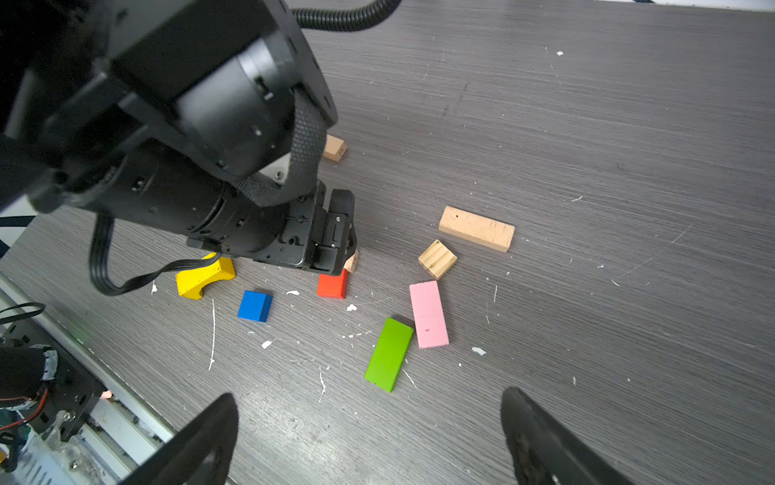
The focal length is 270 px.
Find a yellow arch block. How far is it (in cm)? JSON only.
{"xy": [192, 280], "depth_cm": 32.4}
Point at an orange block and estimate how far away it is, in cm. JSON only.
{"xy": [332, 285], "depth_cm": 30.1}
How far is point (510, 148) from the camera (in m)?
0.333
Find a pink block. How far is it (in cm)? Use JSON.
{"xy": [426, 300], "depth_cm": 27.5}
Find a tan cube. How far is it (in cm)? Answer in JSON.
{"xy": [437, 260], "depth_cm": 28.8}
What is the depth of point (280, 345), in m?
0.304
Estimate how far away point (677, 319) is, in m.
0.241
